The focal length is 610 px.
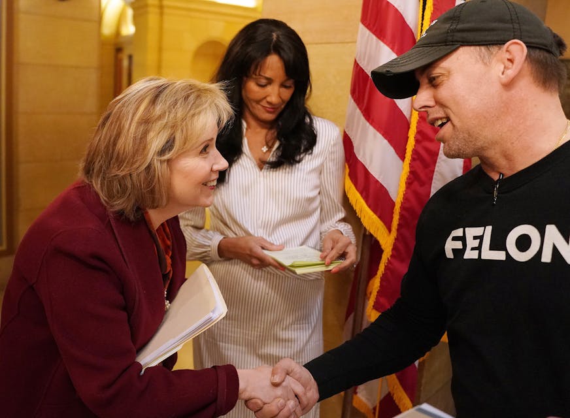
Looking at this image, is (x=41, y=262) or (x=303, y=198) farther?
(x=303, y=198)

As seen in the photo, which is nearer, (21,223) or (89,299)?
(89,299)

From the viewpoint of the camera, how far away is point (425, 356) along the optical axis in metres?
3.05

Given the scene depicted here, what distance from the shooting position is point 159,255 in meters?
1.76

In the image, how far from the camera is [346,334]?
3.14 meters

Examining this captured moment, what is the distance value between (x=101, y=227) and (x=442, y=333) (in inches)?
42.9

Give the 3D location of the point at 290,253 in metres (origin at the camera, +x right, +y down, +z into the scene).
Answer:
(0.02, 0.17, 2.36)

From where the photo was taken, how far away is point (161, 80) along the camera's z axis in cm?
170

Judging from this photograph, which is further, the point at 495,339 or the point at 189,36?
the point at 189,36

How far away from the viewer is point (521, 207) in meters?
1.47

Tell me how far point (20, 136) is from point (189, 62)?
150 inches

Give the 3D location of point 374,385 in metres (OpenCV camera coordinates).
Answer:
(0.45, 0.90, 3.12)

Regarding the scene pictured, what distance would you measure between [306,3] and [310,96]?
23.9 inches

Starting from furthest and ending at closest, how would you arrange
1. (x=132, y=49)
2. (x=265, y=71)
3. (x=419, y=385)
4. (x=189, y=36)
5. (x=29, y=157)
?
(x=132, y=49) > (x=189, y=36) > (x=29, y=157) > (x=419, y=385) > (x=265, y=71)

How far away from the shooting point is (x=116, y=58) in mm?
13211

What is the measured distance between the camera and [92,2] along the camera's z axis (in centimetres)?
667

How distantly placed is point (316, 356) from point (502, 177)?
1430mm

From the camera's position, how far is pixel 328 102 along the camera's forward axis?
3.24 meters

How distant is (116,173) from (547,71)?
3.62 ft

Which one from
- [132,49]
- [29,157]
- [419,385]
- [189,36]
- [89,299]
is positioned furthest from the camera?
[132,49]

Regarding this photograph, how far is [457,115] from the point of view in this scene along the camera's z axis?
61.5 inches

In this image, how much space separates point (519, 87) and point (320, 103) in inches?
72.5

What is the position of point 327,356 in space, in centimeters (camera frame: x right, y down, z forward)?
(14, 47, 197)
